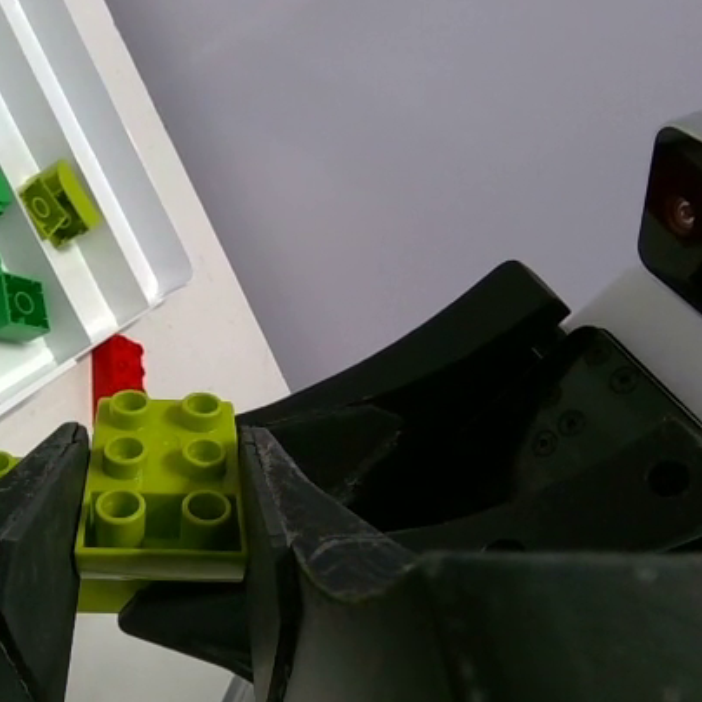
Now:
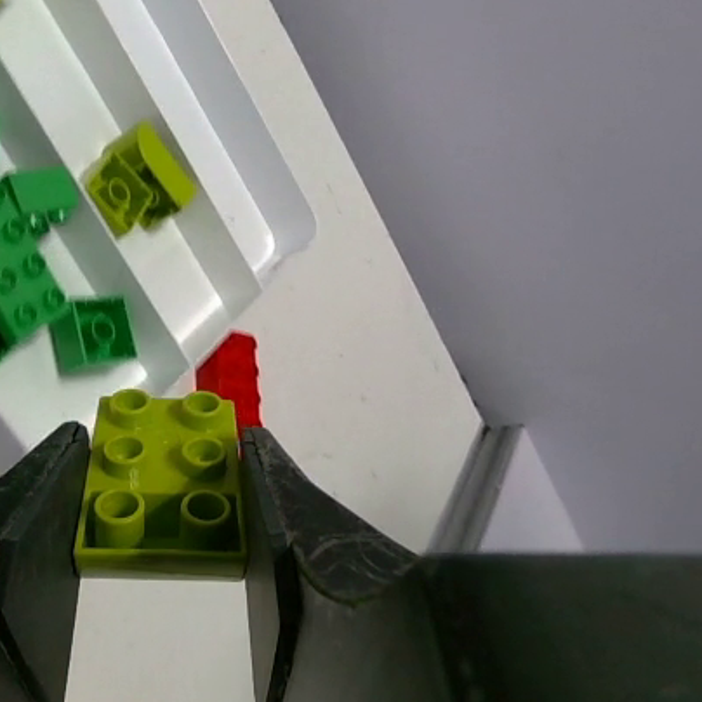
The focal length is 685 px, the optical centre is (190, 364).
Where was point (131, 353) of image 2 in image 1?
[45, 327]
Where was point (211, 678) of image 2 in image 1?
[96, 625]
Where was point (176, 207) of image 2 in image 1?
[85, 228]
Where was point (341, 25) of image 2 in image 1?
[212, 139]
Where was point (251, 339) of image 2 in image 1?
[138, 346]
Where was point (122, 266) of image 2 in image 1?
[43, 259]
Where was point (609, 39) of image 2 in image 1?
[407, 164]
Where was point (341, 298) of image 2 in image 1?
[210, 342]
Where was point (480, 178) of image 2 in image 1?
[320, 265]
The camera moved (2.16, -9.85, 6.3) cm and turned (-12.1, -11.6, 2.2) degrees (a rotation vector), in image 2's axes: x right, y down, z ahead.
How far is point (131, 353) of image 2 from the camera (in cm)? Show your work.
Same point in image 1: (45, 327)
Lens distortion: small
With the camera's turn undone = (45, 327) rotated by (12.1, 11.6, -2.2) degrees = (180, 183)
Disparity in y = 183 - 353 = -170 px
Pixels from centre = 183 - 364 = -181 px
Depth = (focal length * move down - pixels from centre * move ahead) / disparity = (685 * (-9.85) - (-181) * 6.3) / (-170) = (-6747.25 - (-1140.3)) / (-170) = -5606.95 / (-170) = 33.0 cm
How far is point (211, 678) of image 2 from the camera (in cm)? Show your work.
Same point in image 1: (96, 625)
Lens distortion: small
With the camera's turn undone = (96, 625) rotated by (12.1, 11.6, -2.2) degrees = (244, 469)
Disparity in y = 469 - 678 = -209 px
Pixels from centre = 469 - 364 = 105 px
Depth = (focal length * move down - pixels from centre * move ahead) / disparity = (685 * (-9.85) - 105 * 6.3) / (-209) = (-6747.25 - 661.5) / (-209) = -7408.75 / (-209) = 35.4 cm
